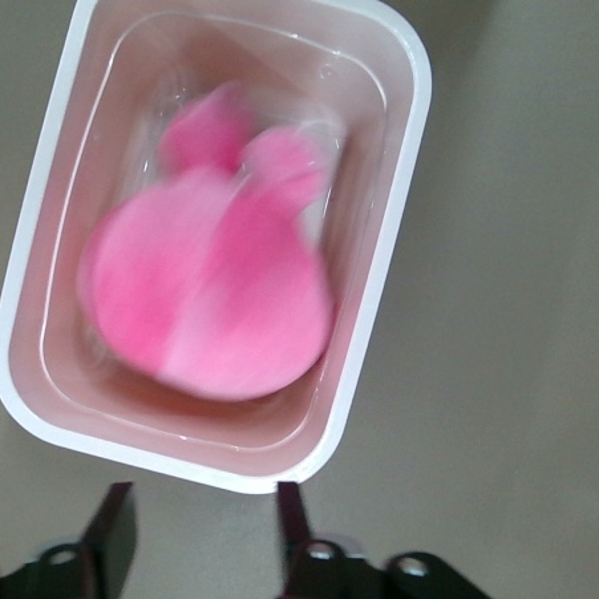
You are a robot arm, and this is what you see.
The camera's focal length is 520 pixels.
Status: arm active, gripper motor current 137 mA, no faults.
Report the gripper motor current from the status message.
The gripper motor current is 137 mA.
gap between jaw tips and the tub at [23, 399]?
8.1 inches
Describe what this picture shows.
A soft pink object with two rounded bumps sits in a pink container with a white rim on a plain grey surface, with dark gripper fingers at the bottom edge.
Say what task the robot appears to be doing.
The gripper seems to be either placing a soft object into a container or getting ready to take it out.
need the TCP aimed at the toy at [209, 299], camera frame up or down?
up
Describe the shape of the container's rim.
The rim is a rectangle with rounded corners.
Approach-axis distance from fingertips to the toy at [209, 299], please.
7.4 inches
